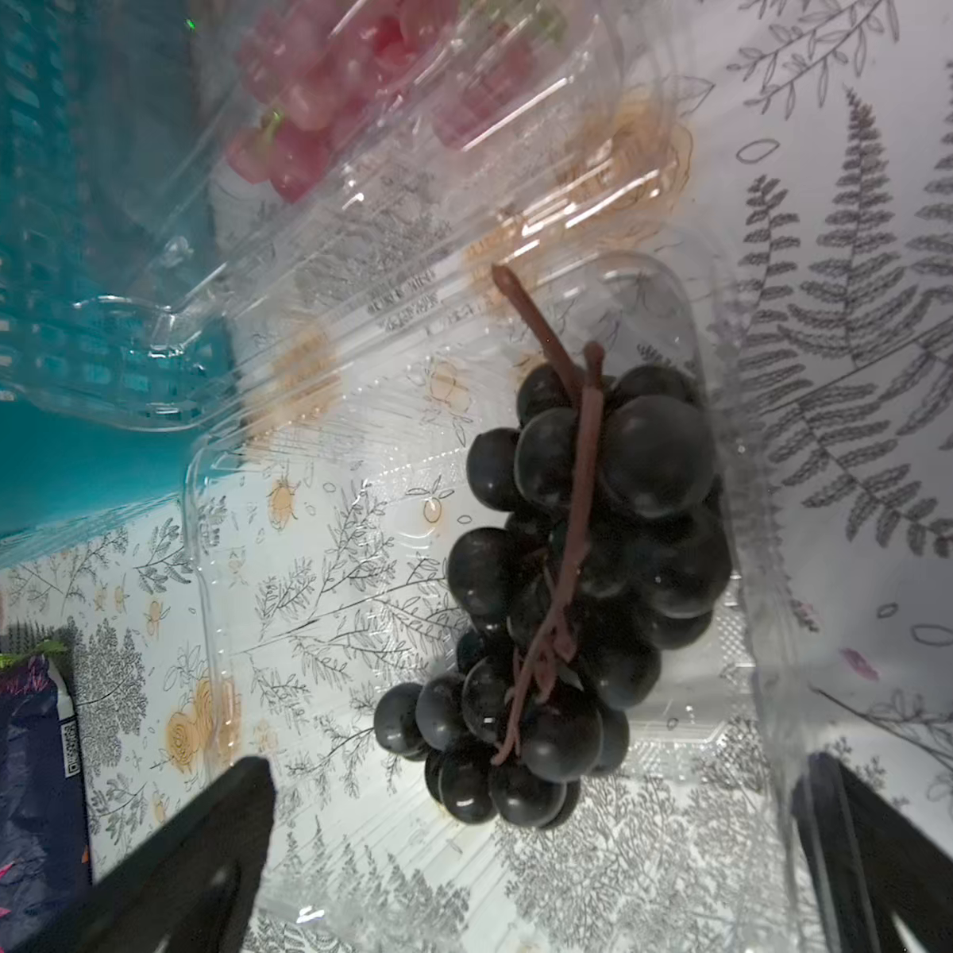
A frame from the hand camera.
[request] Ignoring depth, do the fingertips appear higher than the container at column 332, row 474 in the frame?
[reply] no
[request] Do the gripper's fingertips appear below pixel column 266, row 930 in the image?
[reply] no
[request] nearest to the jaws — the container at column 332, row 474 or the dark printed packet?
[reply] container
